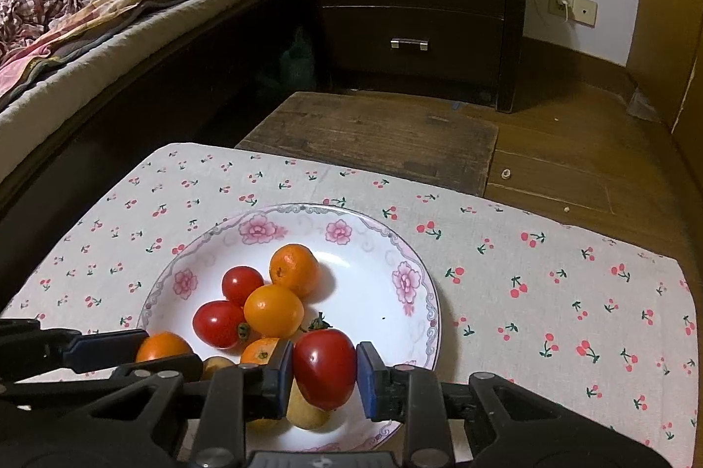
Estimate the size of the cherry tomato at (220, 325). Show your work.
Physical size ~ 3.1 cm
Edge pixels: (210, 301), (230, 348)
Apparent size = sqrt((230 - 210)**2 + (348 - 301)**2) = 51 px
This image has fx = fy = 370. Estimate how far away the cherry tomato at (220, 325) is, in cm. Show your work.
Depth = focal length * physical size / apparent size = 370 * 3.1 / 51 = 22.5 cm
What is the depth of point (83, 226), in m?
0.344
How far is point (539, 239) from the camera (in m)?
0.245
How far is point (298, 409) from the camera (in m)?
0.180
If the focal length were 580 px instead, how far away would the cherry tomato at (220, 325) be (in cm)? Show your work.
Depth = focal length * physical size / apparent size = 580 * 3.1 / 51 = 35.3 cm
